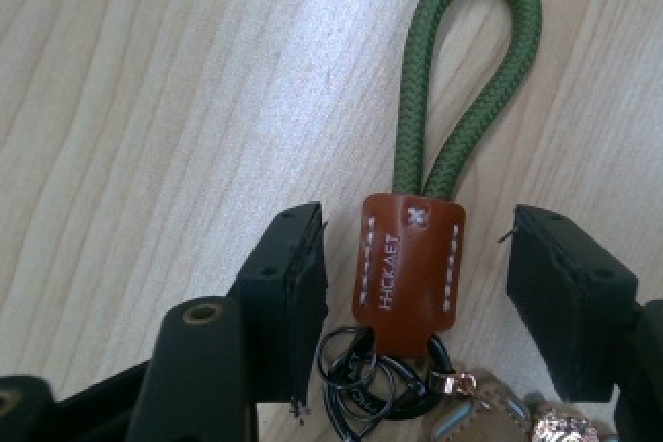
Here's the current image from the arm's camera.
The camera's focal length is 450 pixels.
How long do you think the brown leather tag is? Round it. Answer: That's around 4 centimetres.
